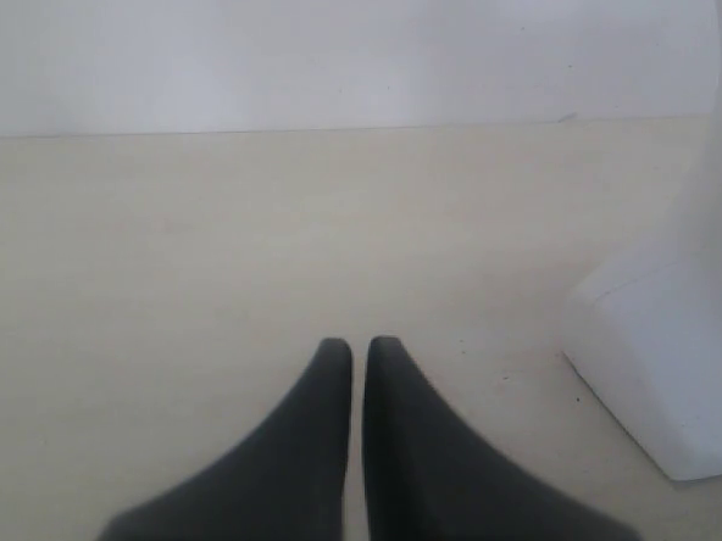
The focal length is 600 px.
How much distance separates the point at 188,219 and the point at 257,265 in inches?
3.62

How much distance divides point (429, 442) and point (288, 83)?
0.588m

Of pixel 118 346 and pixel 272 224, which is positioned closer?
pixel 118 346

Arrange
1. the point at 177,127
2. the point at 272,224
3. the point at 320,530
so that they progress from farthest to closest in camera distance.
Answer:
the point at 177,127
the point at 272,224
the point at 320,530

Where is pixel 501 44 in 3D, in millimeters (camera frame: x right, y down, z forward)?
(149, -239, 626)

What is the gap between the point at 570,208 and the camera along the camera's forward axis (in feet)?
1.632

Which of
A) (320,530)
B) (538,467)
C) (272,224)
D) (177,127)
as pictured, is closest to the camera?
(320,530)

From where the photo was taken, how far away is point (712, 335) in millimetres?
260

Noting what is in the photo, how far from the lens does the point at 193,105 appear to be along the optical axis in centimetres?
61.8

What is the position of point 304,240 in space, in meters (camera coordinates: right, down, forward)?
(-0.043, -0.023, 0.451)

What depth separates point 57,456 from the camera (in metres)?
0.286

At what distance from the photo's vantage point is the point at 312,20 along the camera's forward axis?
1.919 feet

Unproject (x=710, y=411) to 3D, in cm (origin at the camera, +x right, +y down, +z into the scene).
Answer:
(14.7, 5.9, 25.8)

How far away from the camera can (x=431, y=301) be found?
0.386m

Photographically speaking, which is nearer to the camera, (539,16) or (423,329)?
(423,329)

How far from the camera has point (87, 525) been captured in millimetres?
256

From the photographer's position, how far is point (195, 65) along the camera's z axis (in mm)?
596

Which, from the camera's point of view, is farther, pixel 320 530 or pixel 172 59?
pixel 172 59

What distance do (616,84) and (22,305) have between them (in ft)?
2.029

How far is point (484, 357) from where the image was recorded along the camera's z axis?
34.1 centimetres

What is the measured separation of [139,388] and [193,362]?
3.0 cm

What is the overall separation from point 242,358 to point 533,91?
1.575 ft

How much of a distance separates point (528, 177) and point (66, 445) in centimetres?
42.6
